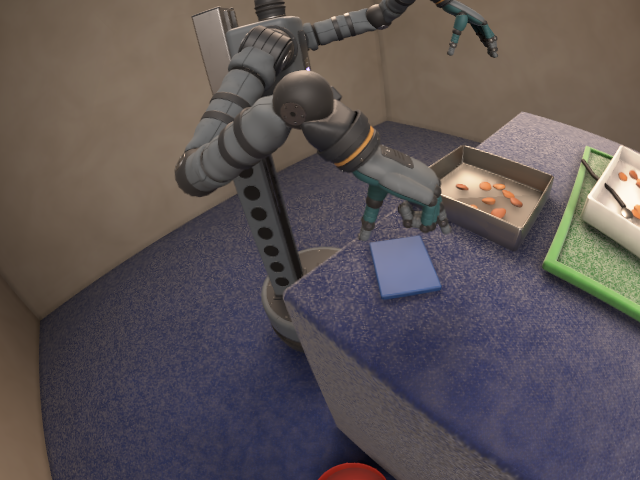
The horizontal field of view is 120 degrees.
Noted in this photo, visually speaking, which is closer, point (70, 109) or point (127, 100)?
point (70, 109)

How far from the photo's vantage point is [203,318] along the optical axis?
4.625ft

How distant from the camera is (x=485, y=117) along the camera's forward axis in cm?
227.1

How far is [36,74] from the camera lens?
1036 millimetres

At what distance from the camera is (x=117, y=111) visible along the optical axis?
59.27 inches

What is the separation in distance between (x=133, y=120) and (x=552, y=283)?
7.042 ft

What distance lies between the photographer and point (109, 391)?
1.104 m

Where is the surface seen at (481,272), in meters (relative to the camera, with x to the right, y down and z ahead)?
(0.248, 0.050, 0.423)

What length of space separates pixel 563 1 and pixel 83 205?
11.711 ft

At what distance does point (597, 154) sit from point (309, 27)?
0.934 metres

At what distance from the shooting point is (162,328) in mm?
1389

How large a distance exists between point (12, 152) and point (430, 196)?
2.165 metres

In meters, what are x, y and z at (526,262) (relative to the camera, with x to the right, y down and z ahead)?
(0.334, 0.036, 0.417)

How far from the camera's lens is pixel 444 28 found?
204.7 cm

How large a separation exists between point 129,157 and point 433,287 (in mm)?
1994

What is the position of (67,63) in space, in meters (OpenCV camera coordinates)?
(-1.486, -1.039, 1.147)

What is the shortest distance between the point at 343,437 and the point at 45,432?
152.7cm

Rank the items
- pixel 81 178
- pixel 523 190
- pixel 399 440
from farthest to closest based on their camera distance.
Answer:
pixel 81 178 > pixel 523 190 > pixel 399 440

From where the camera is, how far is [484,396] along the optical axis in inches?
11.08

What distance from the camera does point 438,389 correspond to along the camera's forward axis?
0.303 meters

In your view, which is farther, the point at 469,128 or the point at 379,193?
the point at 469,128

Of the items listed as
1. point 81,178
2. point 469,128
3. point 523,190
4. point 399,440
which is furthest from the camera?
point 469,128

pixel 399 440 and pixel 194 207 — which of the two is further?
pixel 194 207
